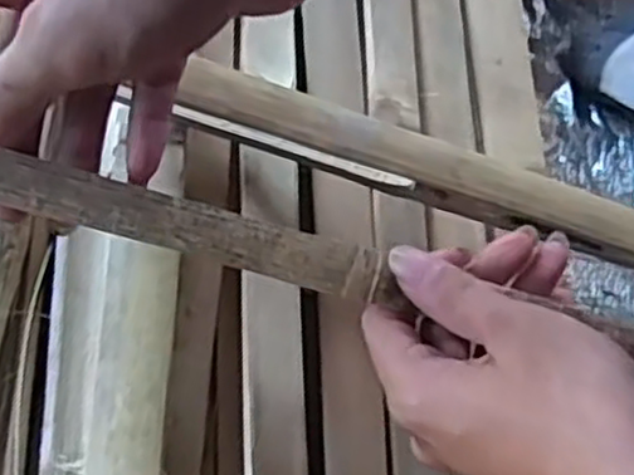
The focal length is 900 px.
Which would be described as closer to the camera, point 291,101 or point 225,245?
point 225,245

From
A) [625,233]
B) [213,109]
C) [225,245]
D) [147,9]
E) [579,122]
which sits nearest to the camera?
[147,9]

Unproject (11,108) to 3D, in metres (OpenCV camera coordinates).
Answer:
(-0.085, -0.036, 0.254)

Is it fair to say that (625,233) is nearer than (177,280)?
No

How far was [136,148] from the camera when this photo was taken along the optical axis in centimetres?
31.6

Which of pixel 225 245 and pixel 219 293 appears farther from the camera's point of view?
pixel 219 293

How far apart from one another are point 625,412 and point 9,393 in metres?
0.217

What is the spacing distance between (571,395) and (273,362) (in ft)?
0.410

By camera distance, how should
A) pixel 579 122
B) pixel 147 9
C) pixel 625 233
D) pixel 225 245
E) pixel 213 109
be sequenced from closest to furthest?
pixel 147 9 < pixel 225 245 < pixel 213 109 < pixel 625 233 < pixel 579 122

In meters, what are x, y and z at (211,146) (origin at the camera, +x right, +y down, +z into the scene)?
(-0.043, -0.037, 0.373)

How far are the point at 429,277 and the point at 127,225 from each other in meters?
0.109

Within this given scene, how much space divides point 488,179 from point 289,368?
0.399 feet

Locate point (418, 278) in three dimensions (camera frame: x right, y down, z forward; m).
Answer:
(0.037, 0.015, 0.329)

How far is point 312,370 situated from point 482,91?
0.186 m

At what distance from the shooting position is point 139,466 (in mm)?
321

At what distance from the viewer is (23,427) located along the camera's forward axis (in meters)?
0.334

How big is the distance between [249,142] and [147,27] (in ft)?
0.462

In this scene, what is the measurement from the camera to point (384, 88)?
1.451 feet

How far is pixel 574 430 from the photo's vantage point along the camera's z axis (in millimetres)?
270

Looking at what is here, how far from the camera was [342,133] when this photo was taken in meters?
0.370

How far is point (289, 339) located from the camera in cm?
36.2

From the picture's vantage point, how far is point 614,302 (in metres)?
0.484

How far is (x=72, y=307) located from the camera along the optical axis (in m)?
0.356
